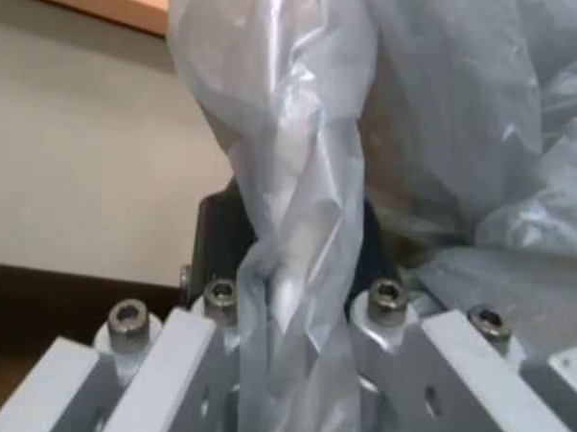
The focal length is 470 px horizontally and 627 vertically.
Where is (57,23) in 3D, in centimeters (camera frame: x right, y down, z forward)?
(-14.2, -8.9, 27.2)

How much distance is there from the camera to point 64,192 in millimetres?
310

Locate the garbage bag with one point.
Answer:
(302, 156)

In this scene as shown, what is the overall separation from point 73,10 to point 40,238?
0.401 feet

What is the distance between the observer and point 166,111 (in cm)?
32.1

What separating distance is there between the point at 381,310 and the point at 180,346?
42 mm

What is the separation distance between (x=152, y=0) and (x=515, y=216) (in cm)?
22.2

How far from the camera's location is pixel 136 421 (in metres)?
0.069

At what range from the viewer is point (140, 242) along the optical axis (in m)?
0.346

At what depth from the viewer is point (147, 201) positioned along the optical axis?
0.337m

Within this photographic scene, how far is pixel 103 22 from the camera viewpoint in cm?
28.1

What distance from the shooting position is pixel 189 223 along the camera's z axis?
35.8 cm

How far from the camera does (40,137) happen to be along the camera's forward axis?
29.2 cm

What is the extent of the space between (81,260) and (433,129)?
0.894ft

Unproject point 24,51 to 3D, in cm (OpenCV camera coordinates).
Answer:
(-16.4, -7.7, 27.1)
